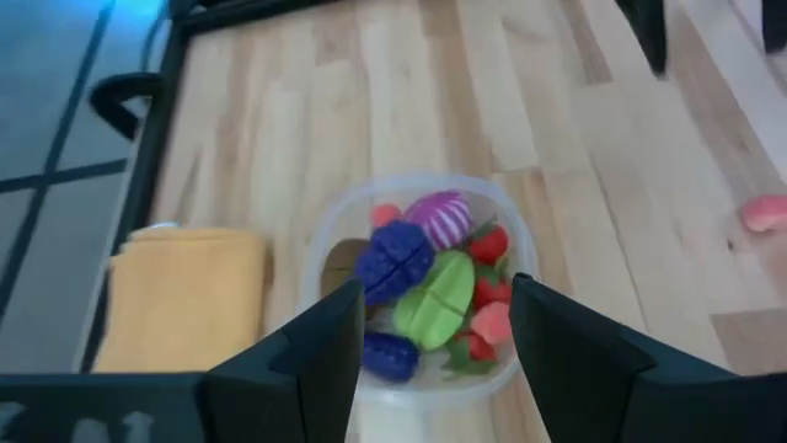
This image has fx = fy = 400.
Q1. Do you know how wide the red strawberry at (487,246) is in m?
A1. about 0.032 m

Q2. I'm wondering how far the red strawberry at (487,246) is from the orange cloth at (187,276). In m, please.
A2. about 0.257 m

